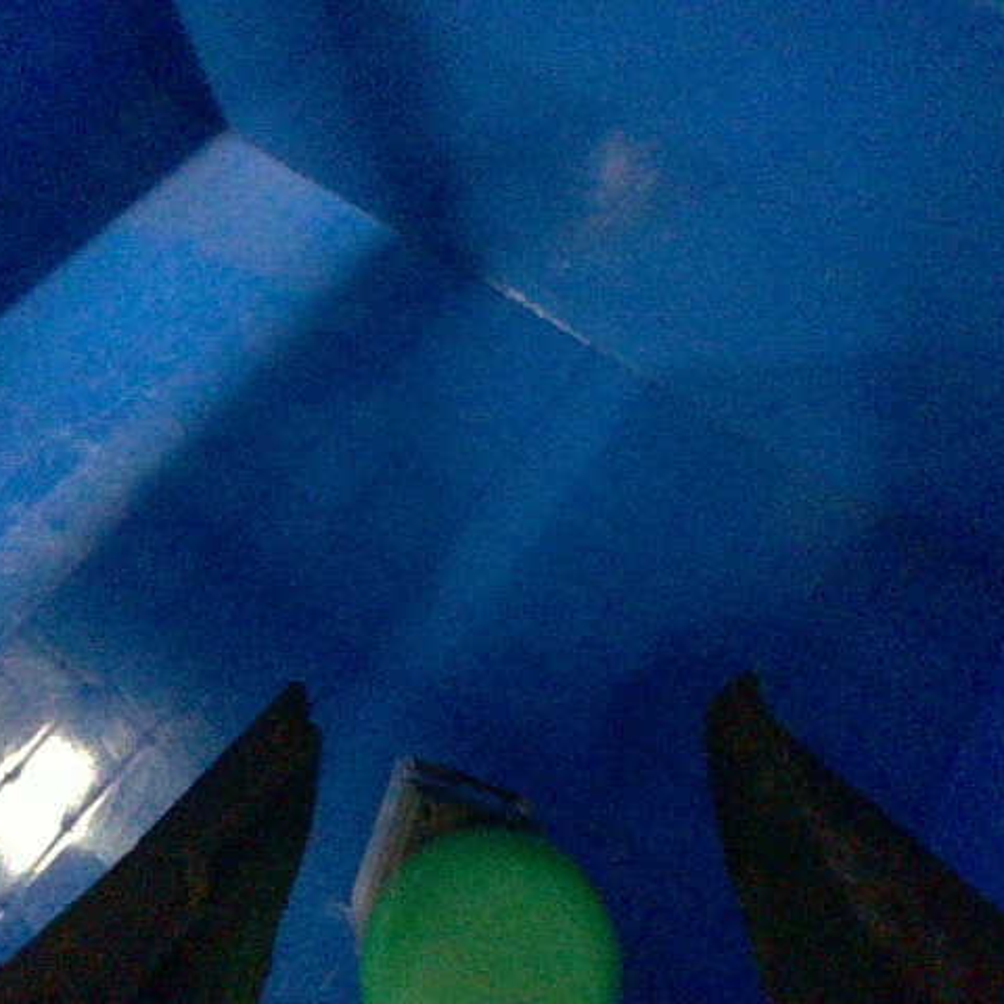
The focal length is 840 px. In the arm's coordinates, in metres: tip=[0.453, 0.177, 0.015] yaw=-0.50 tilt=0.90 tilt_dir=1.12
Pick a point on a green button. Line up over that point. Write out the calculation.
Green button: at (488, 921)
Where the gripper would land: (498, 791)
Error right in the picture ≈ -0.003 m
Error up in the picture ≈ -0.023 m
Picture right, in the arm's axes = (cos(yaw), sin(yaw)) = (cos(-0.50), sin(-0.50)) = (0.878, -0.479)
Picture up, in the arm's axes = (-sin(yaw), cos(yaw)) = (0.479, 0.878)
Move = error right × picture right + error up × picture up = -0.003 × (0.878, -0.479) + (-0.023) × (0.479, 0.878) = (-0.014, -0.019) m
Goal = tip + move = (0.453, 0.177) + (-0.014, -0.019) = (0.439, 0.158) m
Length of the move = √((-0.014)² + (-0.019)²) = 0.024 m
Already lined up (within 0.02 m)? 0.024 ≥ 0.02, so no
